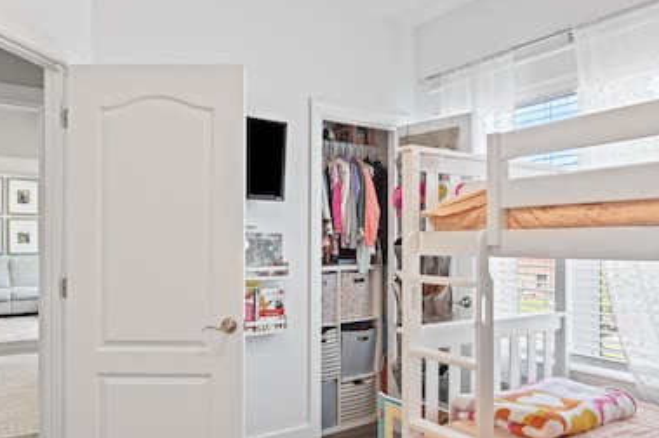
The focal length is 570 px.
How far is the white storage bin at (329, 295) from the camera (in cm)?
390.2
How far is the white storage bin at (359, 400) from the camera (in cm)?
402.7
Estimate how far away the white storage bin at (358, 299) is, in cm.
403.5
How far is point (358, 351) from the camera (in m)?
4.023
